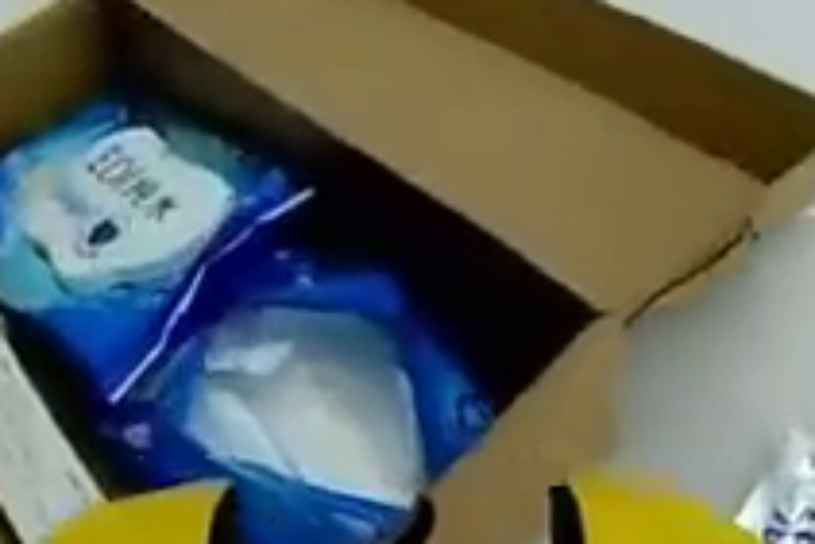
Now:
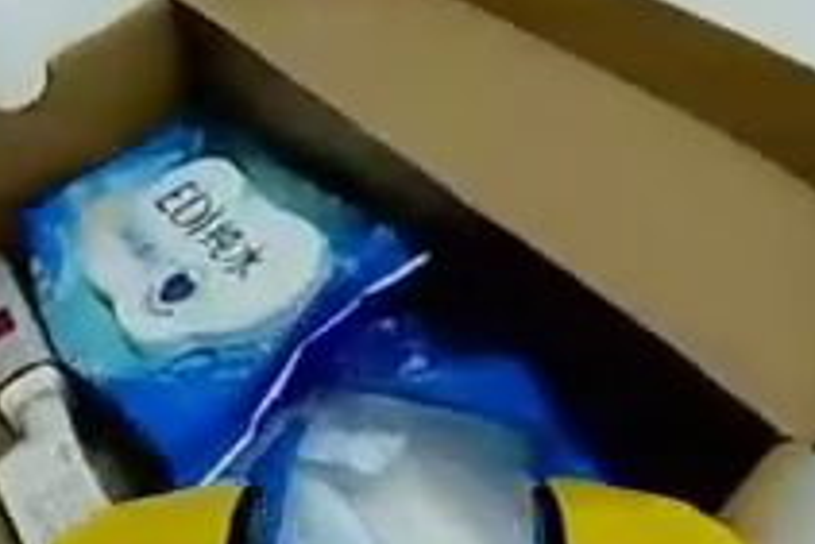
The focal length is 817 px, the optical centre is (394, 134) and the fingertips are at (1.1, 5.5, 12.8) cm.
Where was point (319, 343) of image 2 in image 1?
[219, 264]
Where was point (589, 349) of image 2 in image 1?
[448, 261]
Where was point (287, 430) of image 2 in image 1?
[195, 346]
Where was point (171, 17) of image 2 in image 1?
[98, 3]
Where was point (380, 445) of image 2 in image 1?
[273, 352]
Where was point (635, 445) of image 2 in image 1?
[487, 339]
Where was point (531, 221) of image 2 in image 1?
[395, 154]
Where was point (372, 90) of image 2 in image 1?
[274, 60]
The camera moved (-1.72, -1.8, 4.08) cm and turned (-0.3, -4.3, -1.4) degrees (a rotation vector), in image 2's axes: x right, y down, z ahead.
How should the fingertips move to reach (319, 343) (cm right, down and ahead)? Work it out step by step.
Same point in image 1: (219, 264)
Lens distortion: small
Corrected for the turn = (219, 264) rotated by (0.3, 4.3, 1.4) degrees = (279, 254)
Disparity in y = 254 - 343 = -89 px
Pixels from centre = 254 - 134 = 120 px
Depth = (focal length * move down - pixels from centre * move ahead) / disparity = (817 * (-1.8) - 120 * 4.08) / (-89) = (-1470.6 - 489.6) / (-89) = -1960.2 / (-89) = 22.0 cm
Right of the camera ~ -2.1 cm
Down from the camera ~ 5.8 cm
From the fingertips = (right, down, depth) - fingertips = (-2.1, 5.8, 22.0) - (1.1, 5.5, 12.8) = (-3.2, 0.3, 9.2) cm
Is that point where the fingertips would close? no
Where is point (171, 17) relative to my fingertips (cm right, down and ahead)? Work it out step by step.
Same point in image 1: (98, 3)
Lens distortion: too large to triangulate
Estimated depth ~ 33.3 cm
Right of the camera ~ -9.4 cm
Down from the camera ~ -4.9 cm
From the fingertips = (right, down, depth) - fingertips = (-9.4, -4.9, 33.3) - (1.1, 5.5, 12.8) = (-10.5, -10.4, 20.5) cm
Is that point where the fingertips would close? no
